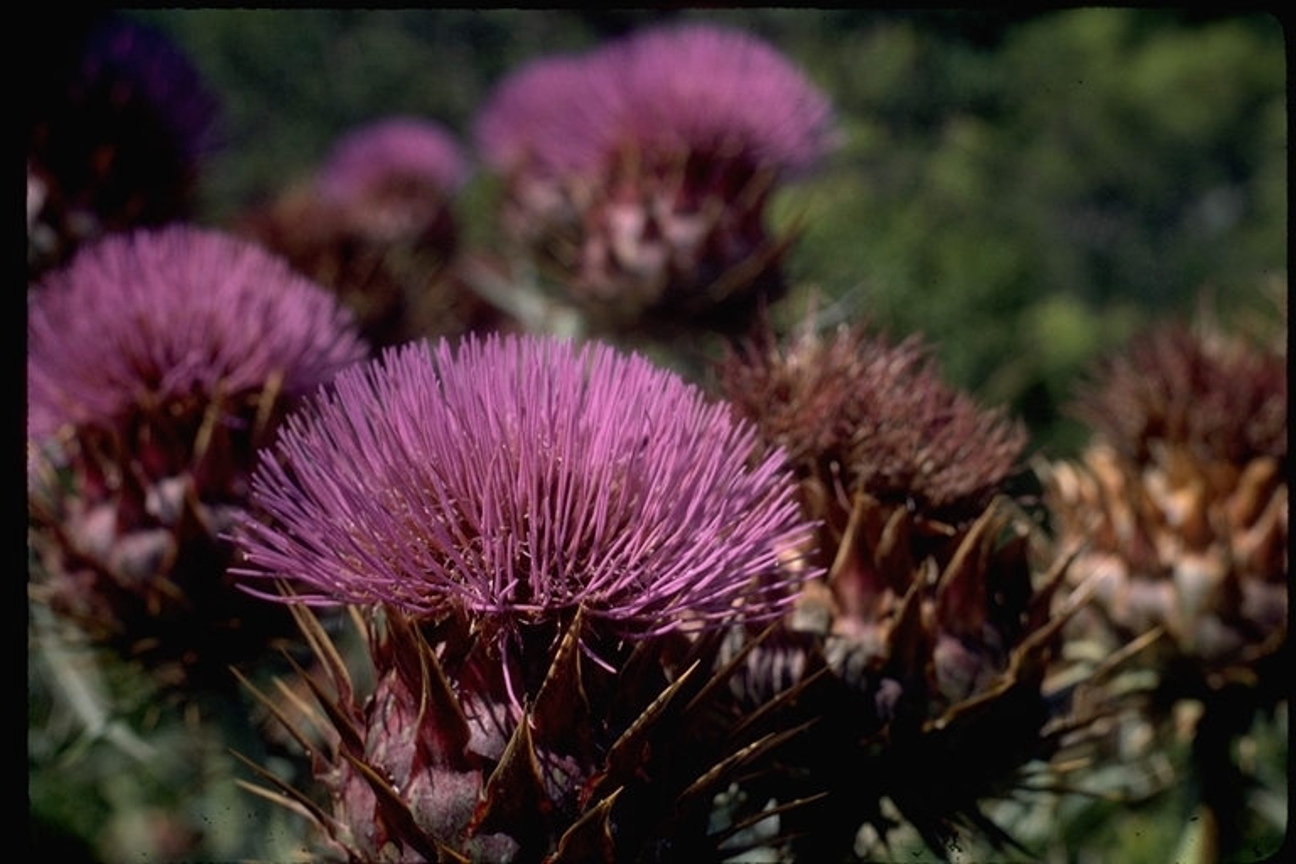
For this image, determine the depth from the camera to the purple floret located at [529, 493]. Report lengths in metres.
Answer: 0.201m
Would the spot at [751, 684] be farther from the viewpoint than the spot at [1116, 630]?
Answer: no
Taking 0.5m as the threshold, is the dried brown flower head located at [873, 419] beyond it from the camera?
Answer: no
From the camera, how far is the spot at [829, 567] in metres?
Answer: 0.230m
